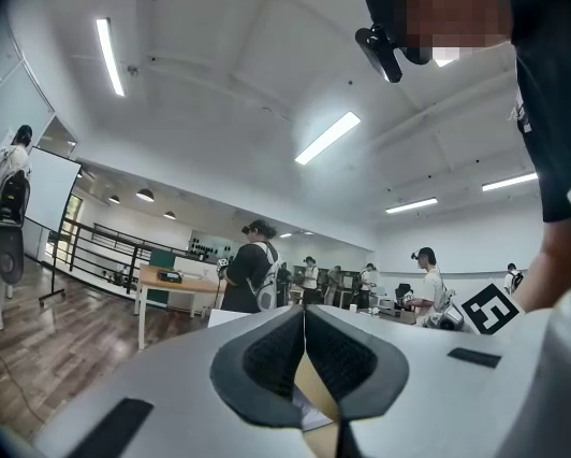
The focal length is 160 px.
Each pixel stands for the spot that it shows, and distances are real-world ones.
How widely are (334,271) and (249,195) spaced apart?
407.5cm

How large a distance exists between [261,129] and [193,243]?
6.001 meters

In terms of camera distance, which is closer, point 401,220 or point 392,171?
point 392,171

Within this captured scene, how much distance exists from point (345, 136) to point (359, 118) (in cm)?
135.3

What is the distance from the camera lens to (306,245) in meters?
8.164

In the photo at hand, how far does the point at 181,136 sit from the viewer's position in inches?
112.12

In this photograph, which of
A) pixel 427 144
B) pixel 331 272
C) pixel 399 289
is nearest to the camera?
pixel 427 144

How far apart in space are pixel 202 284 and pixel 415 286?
5505 mm

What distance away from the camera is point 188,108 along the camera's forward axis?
2645 millimetres

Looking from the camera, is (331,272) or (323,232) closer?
(323,232)

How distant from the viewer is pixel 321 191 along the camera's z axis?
14.489 ft

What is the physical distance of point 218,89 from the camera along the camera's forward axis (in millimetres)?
1611

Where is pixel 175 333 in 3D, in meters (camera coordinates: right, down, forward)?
(-1.516, 1.399, 1.793)

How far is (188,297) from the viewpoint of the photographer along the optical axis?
2705 millimetres

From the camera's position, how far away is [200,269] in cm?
265.8

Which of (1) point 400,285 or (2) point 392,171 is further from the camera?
(1) point 400,285

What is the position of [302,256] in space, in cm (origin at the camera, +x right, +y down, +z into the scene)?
(85.4, 143.9, 838.5)

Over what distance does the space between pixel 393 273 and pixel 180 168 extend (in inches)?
255.00

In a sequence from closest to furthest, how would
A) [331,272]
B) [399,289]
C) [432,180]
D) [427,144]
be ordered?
[427,144] < [432,180] < [399,289] < [331,272]

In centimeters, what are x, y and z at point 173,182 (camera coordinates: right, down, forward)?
(-210.0, -85.2, 270.3)

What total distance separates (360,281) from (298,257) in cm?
435.1

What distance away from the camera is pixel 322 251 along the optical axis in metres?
7.382

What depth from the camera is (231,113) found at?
2.735 meters
